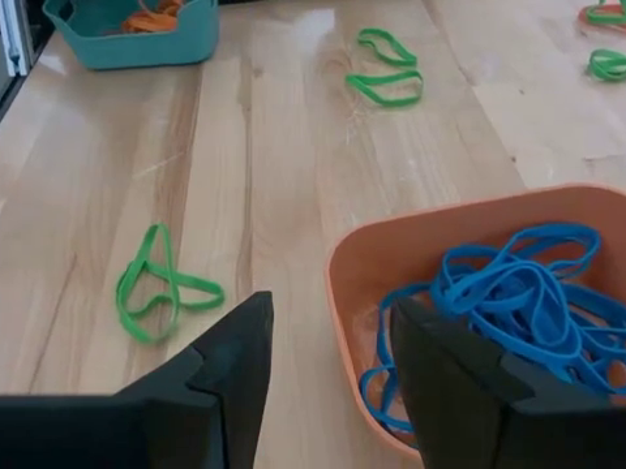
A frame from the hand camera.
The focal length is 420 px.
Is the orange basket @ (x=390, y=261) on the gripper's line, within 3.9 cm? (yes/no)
No
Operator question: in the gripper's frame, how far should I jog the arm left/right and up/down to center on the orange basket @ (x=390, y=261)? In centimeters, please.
Right 3.8 cm; down 3.3 cm
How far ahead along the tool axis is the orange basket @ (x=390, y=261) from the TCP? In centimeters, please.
Approximately 10.4 cm
